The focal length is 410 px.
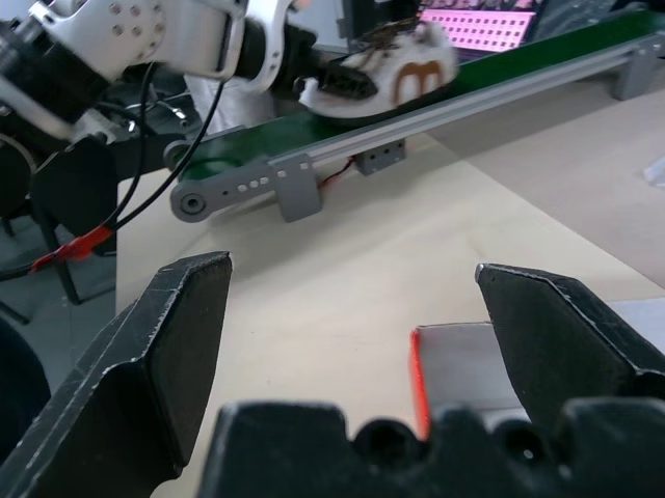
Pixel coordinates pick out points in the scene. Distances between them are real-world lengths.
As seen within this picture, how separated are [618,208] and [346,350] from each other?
268mm

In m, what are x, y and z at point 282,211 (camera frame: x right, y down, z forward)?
(-0.045, -0.036, 0.392)

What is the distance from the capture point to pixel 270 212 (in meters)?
0.42

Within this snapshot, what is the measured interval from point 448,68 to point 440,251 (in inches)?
7.93

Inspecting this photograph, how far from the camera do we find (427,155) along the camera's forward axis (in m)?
0.46

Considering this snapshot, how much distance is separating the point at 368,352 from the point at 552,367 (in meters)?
0.21

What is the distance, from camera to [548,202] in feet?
1.21

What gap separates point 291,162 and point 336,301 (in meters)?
0.14

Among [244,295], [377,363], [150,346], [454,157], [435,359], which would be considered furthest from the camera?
[454,157]

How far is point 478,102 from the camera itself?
422 mm

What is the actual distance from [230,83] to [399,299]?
0.24 m

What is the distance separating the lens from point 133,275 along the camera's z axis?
1.236ft

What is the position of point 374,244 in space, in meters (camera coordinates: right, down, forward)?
(0.040, -0.004, 0.359)

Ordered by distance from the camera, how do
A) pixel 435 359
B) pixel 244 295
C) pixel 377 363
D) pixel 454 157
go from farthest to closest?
pixel 454 157 > pixel 244 295 > pixel 377 363 > pixel 435 359

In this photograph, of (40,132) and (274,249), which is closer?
(40,132)

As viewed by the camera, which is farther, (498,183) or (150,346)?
(498,183)

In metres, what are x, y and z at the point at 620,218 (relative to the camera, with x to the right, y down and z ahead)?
(0.243, -0.025, 0.338)

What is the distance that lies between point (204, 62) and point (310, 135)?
122 mm

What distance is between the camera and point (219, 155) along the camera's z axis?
394mm

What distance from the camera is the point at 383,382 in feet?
0.84

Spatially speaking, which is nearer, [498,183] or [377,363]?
[377,363]

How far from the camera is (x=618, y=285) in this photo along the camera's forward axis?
28.4 centimetres

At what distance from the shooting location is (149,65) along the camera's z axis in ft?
1.03
